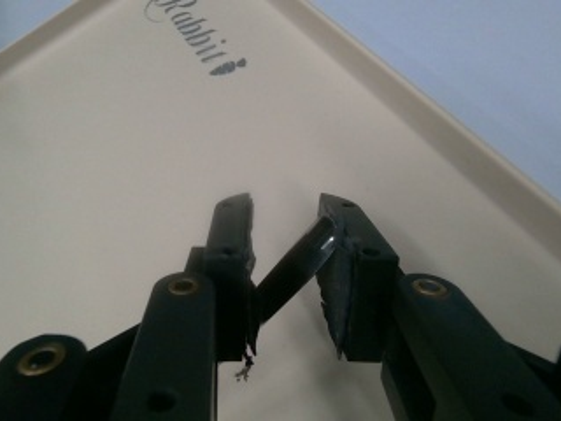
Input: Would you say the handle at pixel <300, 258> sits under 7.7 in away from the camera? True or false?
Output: True
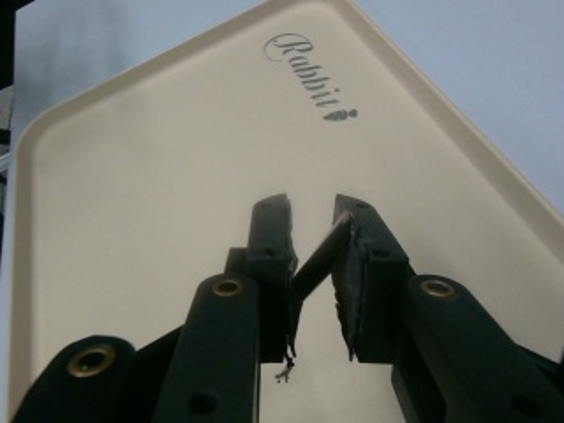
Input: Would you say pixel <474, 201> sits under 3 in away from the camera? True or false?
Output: False
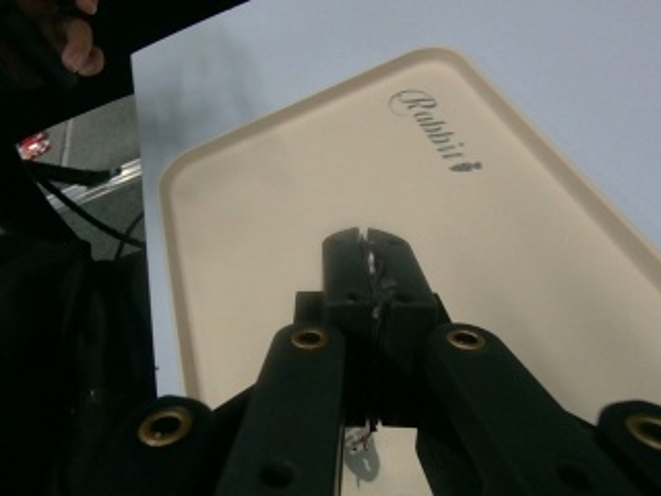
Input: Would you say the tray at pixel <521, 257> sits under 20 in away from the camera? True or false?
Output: True
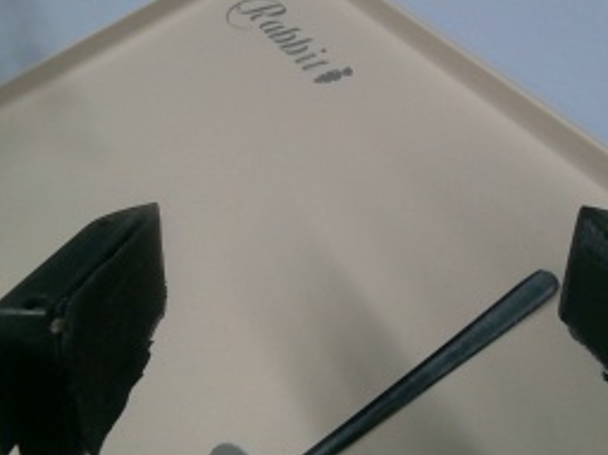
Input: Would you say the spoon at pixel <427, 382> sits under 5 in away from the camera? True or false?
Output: False
